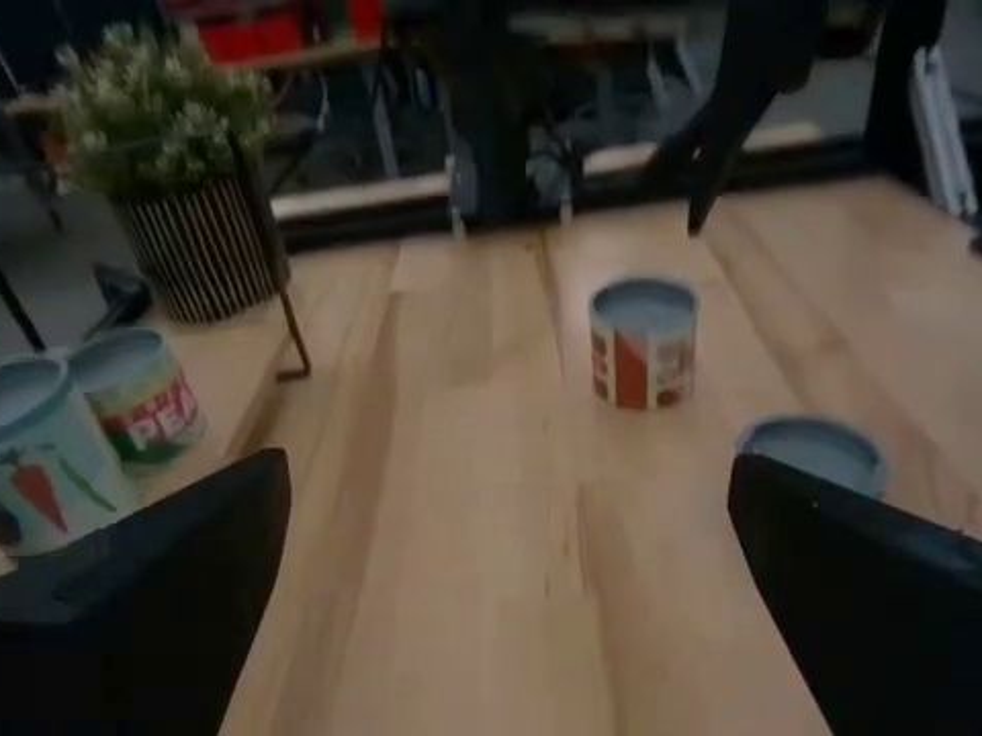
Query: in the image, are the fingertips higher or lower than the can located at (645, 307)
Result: Lower
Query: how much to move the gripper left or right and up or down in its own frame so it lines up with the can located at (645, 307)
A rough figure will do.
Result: Right 10 cm / down 4 cm
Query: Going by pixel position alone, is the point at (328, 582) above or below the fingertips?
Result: Below
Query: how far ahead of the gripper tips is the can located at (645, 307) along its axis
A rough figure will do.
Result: 29 cm
